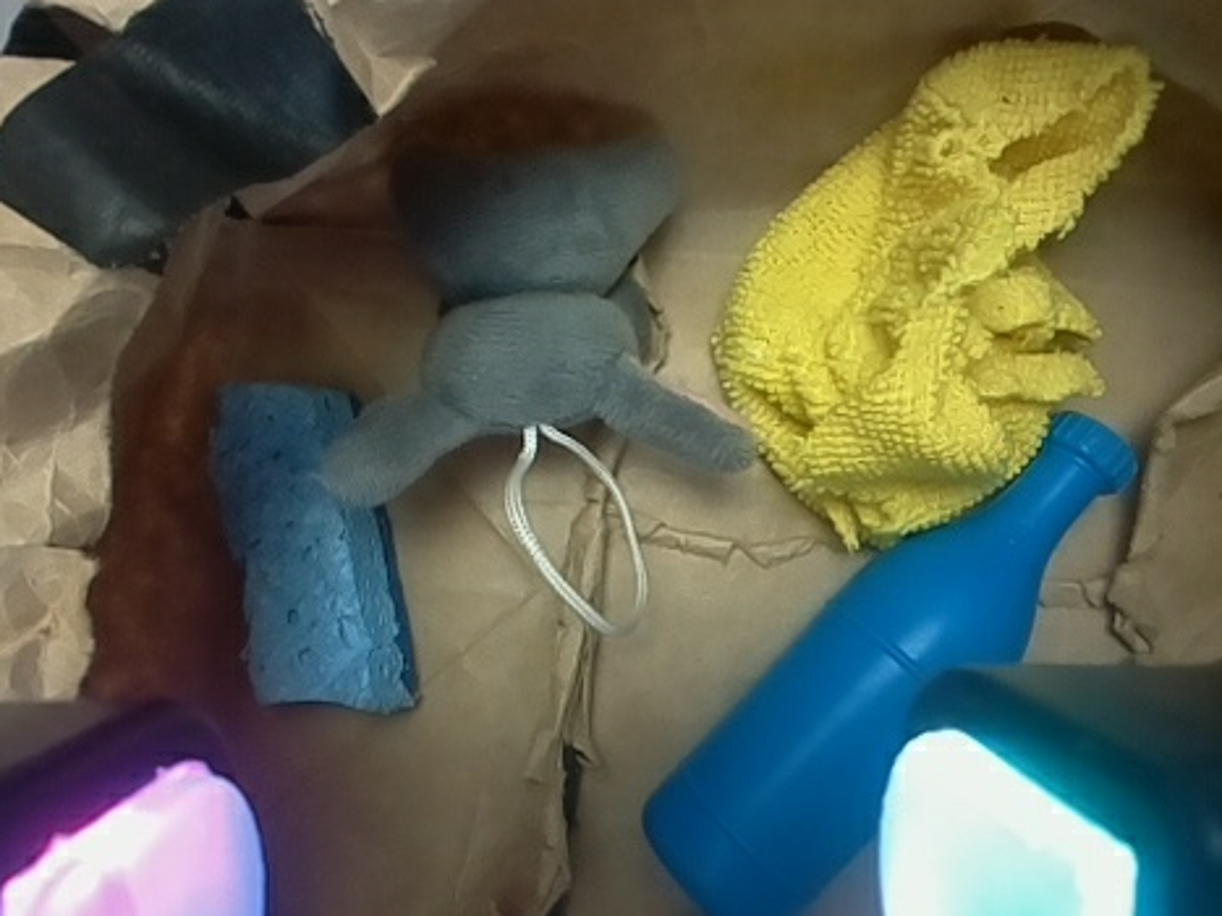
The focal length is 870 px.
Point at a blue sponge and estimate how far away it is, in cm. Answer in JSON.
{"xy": [323, 592], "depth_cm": 16.6}
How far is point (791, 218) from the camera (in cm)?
16.8
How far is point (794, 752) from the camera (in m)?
0.147
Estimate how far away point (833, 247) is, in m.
0.164
